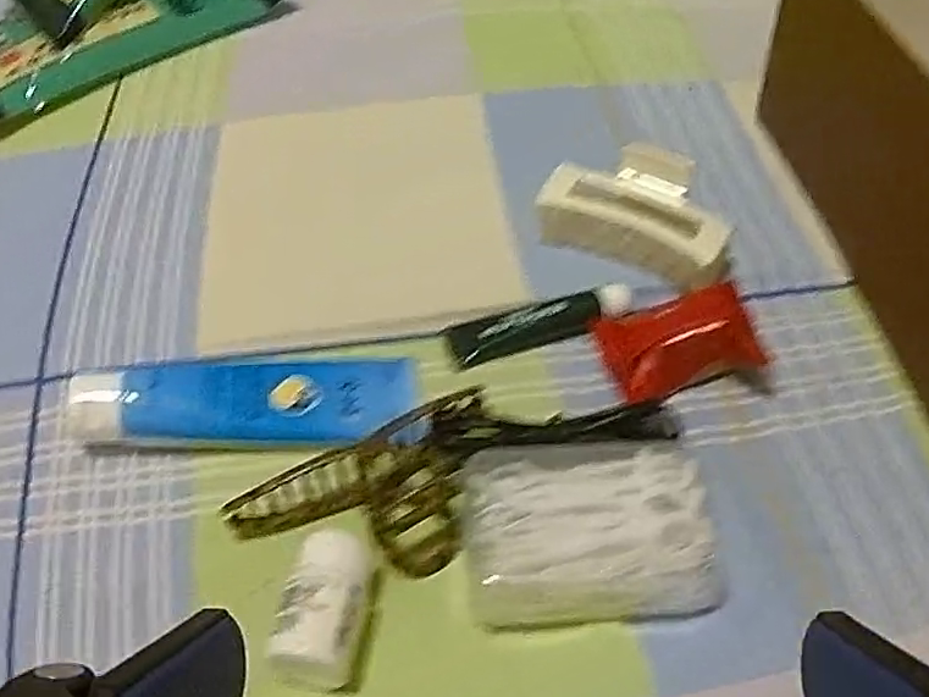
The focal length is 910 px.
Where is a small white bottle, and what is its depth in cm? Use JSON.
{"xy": [321, 606], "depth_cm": 27.4}
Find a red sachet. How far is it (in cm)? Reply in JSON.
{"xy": [701, 336], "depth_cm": 35.7}
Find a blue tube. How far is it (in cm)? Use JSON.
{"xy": [321, 402], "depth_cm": 35.1}
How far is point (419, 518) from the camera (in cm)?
31.9
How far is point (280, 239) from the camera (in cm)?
41.4
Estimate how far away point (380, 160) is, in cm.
45.4
